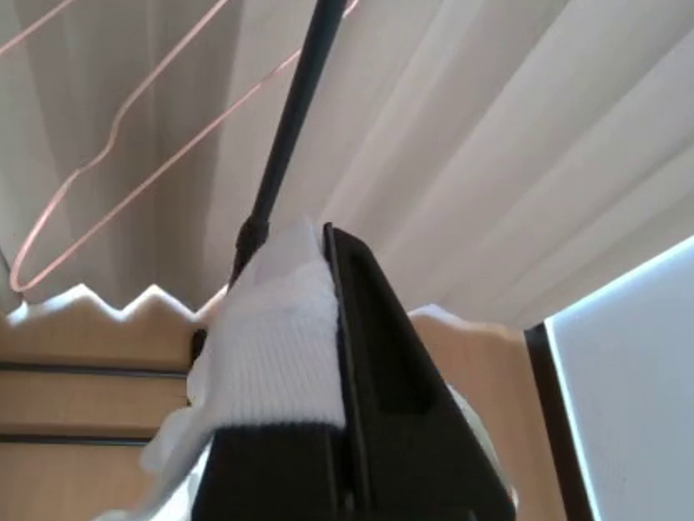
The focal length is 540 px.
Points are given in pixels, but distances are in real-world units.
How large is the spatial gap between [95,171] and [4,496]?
2.446 feet

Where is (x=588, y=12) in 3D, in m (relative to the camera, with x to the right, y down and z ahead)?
(0.302, -0.314, 0.726)

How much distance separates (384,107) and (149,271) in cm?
69.6

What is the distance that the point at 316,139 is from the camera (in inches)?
35.51

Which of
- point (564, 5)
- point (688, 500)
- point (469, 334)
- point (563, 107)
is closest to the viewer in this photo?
point (564, 5)

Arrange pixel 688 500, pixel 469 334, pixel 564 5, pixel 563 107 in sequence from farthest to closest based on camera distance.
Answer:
1. pixel 469 334
2. pixel 688 500
3. pixel 563 107
4. pixel 564 5

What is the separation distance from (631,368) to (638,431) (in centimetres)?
14.2

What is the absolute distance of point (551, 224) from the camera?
1.23 m

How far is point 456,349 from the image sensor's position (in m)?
1.64

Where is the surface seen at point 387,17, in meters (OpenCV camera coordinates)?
(0.050, -0.308, 0.700)

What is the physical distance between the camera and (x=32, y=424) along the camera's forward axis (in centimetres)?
113.8

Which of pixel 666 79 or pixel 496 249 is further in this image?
pixel 496 249

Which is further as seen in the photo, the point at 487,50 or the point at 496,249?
the point at 496,249

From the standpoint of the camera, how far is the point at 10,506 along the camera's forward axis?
41.31 inches

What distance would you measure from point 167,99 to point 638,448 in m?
1.25

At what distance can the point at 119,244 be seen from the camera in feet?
3.62

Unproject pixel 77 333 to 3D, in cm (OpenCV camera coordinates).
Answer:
(-67.2, 18.1, 127.3)

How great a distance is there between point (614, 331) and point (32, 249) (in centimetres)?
135.6

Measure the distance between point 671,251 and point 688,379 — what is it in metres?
0.28

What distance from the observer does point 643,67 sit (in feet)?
2.71

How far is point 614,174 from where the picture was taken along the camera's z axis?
3.540ft

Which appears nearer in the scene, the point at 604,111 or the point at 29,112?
the point at 29,112

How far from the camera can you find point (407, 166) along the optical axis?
3.280 ft
